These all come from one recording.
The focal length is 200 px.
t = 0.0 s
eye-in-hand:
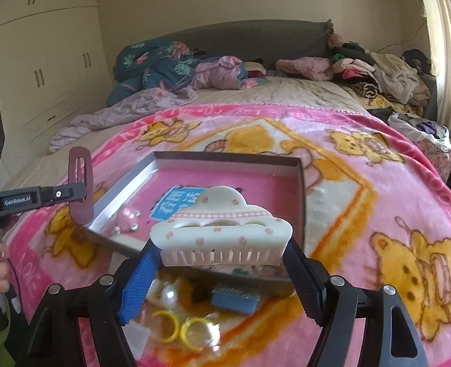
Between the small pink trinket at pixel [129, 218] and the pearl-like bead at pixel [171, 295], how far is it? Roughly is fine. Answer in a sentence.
I get 14cm.
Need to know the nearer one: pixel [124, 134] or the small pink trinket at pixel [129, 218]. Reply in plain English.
The small pink trinket at pixel [129, 218], by the look of it.
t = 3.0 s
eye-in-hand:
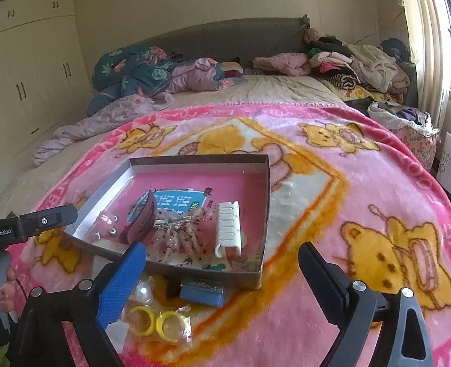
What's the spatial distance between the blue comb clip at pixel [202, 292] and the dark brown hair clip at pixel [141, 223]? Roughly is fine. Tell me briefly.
Estimated: 14cm.
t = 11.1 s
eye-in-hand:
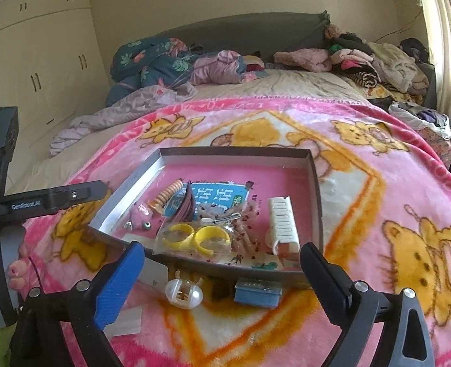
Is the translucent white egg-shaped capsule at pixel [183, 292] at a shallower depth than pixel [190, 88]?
yes
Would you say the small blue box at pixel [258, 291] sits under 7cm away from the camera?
no
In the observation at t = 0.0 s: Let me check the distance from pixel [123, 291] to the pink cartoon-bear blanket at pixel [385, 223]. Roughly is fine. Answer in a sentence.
They're about 32cm apart.
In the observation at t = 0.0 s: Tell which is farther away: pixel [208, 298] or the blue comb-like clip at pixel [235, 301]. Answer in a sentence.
My answer is pixel [208, 298].
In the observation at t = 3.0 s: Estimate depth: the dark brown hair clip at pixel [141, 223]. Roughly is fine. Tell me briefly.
About 26cm.
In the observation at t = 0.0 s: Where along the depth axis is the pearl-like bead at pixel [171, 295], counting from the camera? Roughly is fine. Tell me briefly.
Somewhere near 17cm.
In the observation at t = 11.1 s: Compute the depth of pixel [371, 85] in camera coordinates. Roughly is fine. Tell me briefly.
Approximately 105cm.
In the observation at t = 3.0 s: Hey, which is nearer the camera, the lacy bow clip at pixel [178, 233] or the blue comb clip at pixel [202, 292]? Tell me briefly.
Should be the blue comb clip.
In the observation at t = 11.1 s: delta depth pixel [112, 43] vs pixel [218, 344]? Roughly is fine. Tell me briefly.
Roughly 174cm.
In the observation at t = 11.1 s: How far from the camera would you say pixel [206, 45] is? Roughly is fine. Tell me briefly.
Roughly 168cm from the viewpoint.
